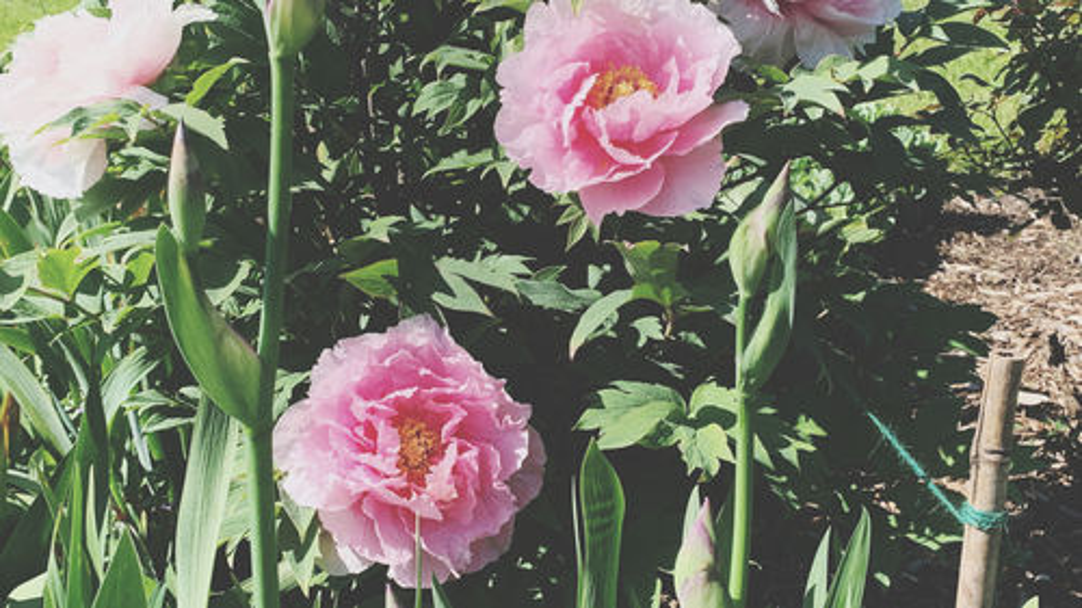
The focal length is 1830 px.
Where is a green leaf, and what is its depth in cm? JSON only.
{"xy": [206, 336], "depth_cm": 87.0}
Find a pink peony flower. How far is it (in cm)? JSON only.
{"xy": [410, 453], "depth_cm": 118.5}
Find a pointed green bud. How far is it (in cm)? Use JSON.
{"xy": [758, 236], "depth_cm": 90.1}
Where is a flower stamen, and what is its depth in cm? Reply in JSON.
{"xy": [619, 85], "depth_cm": 118.9}
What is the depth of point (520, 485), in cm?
123.2
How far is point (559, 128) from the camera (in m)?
1.16
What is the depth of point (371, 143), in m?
1.41
